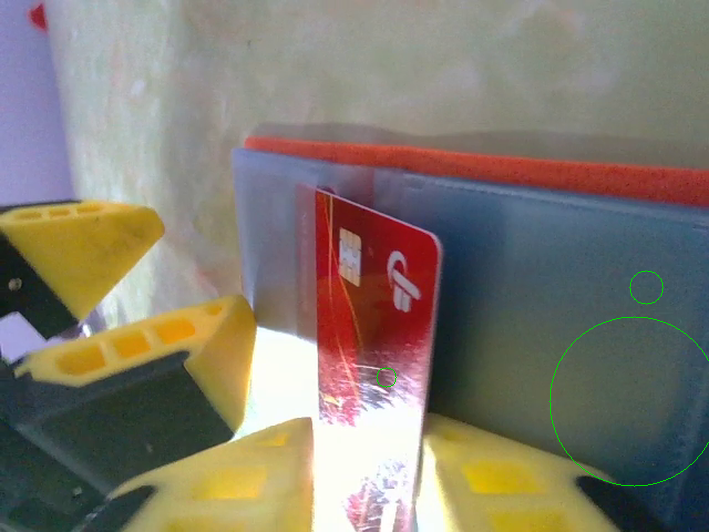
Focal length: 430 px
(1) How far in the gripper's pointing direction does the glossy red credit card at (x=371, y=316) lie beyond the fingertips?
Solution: 0.8cm
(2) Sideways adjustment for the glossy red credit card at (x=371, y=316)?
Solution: right 0.1cm
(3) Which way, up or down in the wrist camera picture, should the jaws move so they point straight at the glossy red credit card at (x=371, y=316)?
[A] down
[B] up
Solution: [B] up
